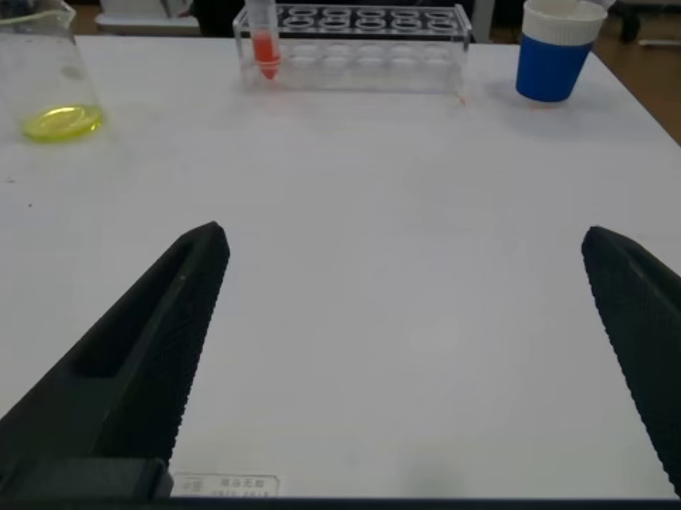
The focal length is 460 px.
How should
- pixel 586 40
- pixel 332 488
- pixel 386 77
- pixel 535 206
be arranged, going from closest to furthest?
1. pixel 332 488
2. pixel 535 206
3. pixel 586 40
4. pixel 386 77

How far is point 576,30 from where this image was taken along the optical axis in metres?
0.414

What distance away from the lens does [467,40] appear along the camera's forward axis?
467 millimetres

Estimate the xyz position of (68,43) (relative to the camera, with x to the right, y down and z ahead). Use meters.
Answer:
(-0.236, -0.185, 0.416)

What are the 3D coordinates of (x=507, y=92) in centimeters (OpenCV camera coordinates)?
(18.7, -18.2, 50.6)

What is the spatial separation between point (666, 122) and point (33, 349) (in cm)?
235.8

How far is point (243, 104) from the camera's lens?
496mm

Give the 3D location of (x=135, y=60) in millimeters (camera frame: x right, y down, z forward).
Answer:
(-253, -242, 587)

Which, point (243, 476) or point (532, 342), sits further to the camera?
point (532, 342)

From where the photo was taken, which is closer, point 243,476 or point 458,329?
point 243,476

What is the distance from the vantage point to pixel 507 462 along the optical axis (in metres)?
0.217

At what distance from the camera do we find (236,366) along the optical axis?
0.262 metres

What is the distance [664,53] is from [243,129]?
2958 mm

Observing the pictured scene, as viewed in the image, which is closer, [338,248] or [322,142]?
[338,248]

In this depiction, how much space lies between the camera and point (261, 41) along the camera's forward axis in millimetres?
479

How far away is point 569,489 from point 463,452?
0.167ft

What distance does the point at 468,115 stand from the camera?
1.539 feet

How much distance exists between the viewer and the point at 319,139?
439 millimetres

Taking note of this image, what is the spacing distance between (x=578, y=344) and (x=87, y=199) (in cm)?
37.4

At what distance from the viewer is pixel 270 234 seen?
1.121 feet

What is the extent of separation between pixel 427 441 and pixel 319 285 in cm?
12.1

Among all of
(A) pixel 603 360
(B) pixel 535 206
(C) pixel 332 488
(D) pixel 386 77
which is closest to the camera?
(C) pixel 332 488

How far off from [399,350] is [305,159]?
215 millimetres
